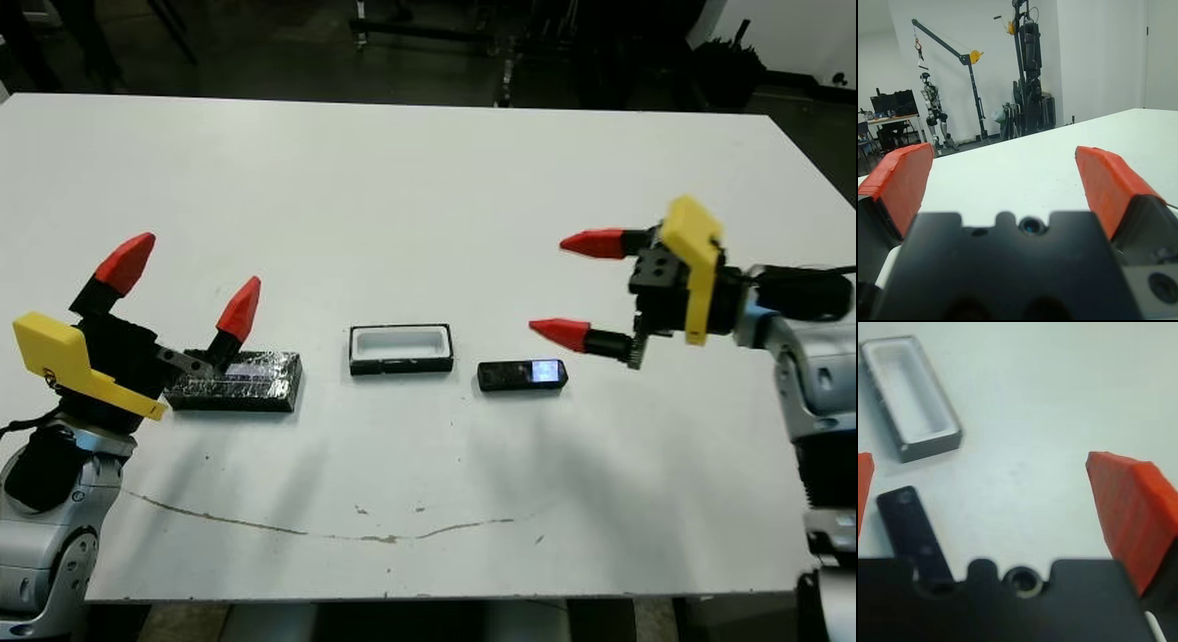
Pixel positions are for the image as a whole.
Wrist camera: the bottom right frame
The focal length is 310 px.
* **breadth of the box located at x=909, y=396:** 4.8cm.
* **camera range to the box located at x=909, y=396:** 24.4cm.
